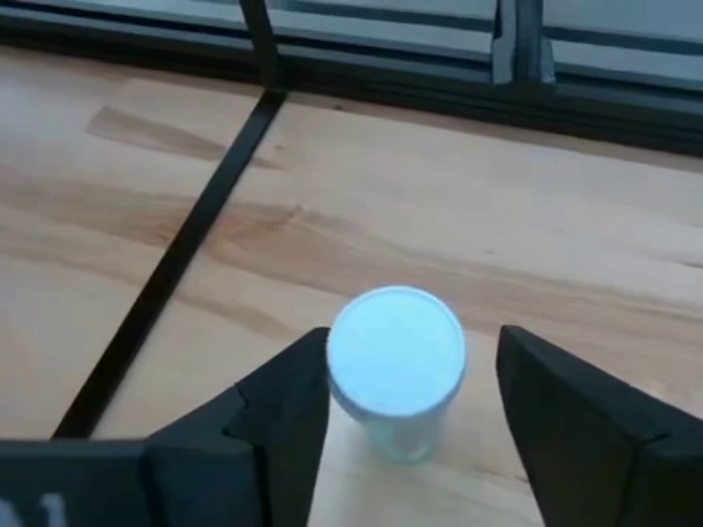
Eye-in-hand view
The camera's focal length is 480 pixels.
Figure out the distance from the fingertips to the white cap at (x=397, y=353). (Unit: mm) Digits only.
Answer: 24
